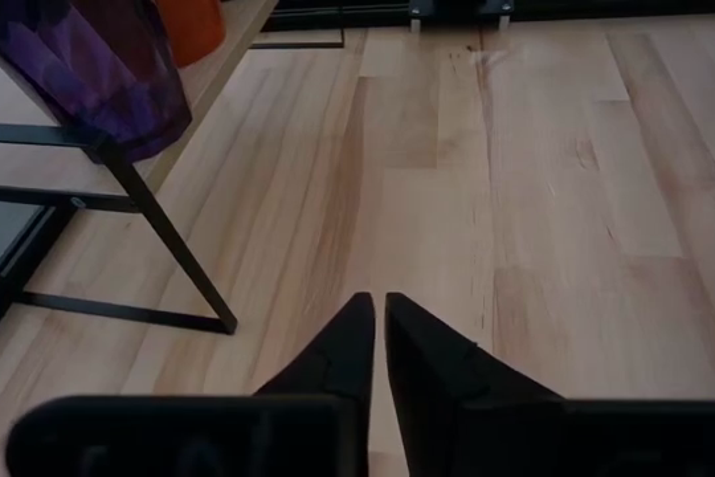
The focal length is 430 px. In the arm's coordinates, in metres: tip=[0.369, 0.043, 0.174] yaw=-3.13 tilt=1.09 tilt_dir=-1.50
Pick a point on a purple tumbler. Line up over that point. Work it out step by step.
Purple tumbler: pixel (82, 48)
Spot straight below the gripper: below the picture
Offset right in the picture: about -0.116 m
Offset up in the picture: about 0.118 m
Picture right, in the arm's axes = (cos(yaw), sin(yaw)) = (cos(-3.13), sin(-3.13)) = (-1.000, -0.012)
Picture up, in the arm's axes = (-sin(yaw), cos(yaw)) = (0.012, -1.000)
Move = offset right * picture right + offset up * picture up = -0.116 * (-1.000, -0.012) + 0.118 * (0.012, -1.000) = (0.117, -0.117) m
New position = tip + move = (0.369, 0.043) + (0.117, -0.117) = (0.486, -0.074) m
Length of the move = sqrt(0.117^2 + (-0.117)^2) = 0.165 m
Lined up before moving (within 0.02 m)? 0.165 >= 0.02, so no
